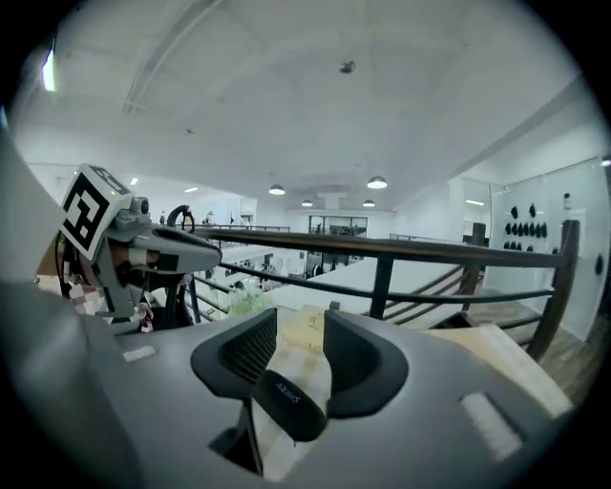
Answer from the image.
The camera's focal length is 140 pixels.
Between the spot at pixel column 334, row 147 and the spot at pixel column 245, row 164, the one that lies farther from the camera is the spot at pixel column 245, row 164.
Between the spot at pixel column 319, row 358 and the spot at pixel column 425, row 276, the one that comes first in depth is the spot at pixel column 319, row 358.
Of the spot at pixel column 231, row 138 and the spot at pixel column 230, row 235, the more distant from the viewpoint is the spot at pixel column 231, row 138.
In camera coordinates, the spot at pixel column 396, row 154 has a depth of 300cm.
